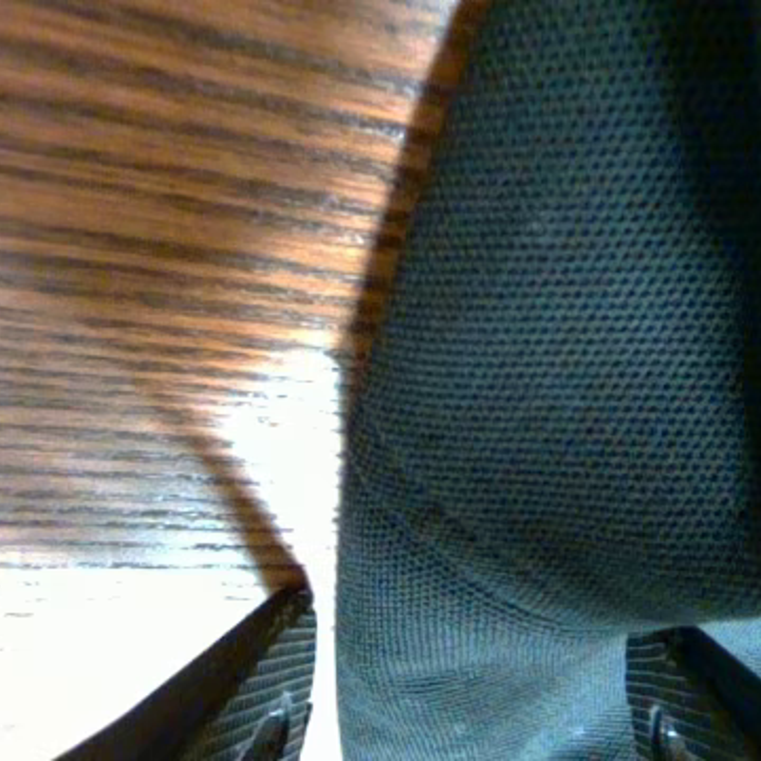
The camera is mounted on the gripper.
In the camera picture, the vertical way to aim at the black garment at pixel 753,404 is up.
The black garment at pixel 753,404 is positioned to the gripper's right.
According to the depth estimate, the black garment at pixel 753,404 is 2.6 in from the camera.
